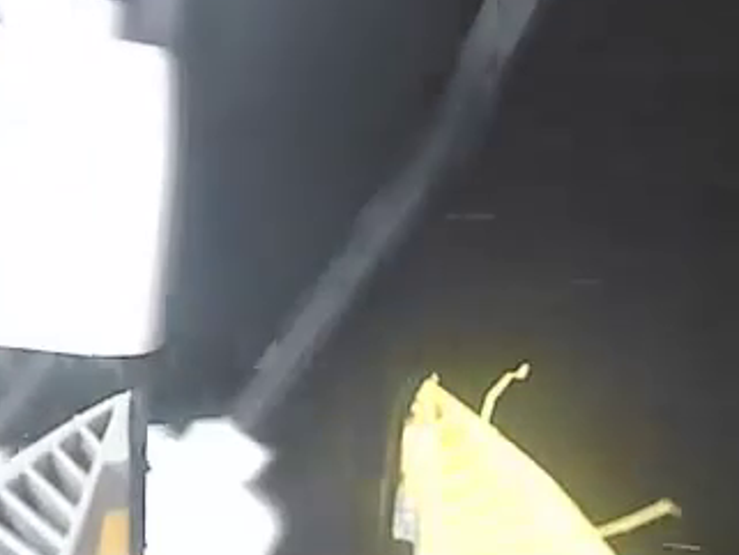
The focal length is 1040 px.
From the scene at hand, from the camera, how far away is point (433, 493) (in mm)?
112

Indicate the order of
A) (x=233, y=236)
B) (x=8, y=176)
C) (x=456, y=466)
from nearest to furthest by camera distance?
(x=456, y=466) < (x=8, y=176) < (x=233, y=236)

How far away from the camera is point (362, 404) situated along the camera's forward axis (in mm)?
195

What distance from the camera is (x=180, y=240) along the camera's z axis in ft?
0.618

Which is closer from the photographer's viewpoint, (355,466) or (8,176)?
(8,176)

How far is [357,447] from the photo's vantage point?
0.643ft

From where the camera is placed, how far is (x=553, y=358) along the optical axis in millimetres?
196

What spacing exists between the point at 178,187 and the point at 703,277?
0.095m

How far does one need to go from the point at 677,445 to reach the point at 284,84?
0.319 ft

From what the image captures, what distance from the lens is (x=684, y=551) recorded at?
0.203 meters

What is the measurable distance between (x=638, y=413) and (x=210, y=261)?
8.3 centimetres

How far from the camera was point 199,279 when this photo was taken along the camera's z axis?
0.189 metres

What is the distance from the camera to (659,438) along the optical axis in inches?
7.85

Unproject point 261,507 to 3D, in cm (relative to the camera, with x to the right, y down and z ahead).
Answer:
(-2.0, 4.2, 19.0)

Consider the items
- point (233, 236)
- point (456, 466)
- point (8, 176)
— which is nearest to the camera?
point (456, 466)

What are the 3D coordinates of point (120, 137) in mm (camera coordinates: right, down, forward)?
(-40, -22, 164)

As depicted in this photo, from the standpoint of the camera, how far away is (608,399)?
19.8cm

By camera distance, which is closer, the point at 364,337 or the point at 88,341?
the point at 88,341

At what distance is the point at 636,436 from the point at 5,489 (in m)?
0.128

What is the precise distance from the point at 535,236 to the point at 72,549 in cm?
11.6

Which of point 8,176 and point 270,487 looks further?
point 270,487

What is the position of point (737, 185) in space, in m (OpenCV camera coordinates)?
(0.064, -0.016, 0.194)

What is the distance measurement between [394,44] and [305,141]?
2.3 cm
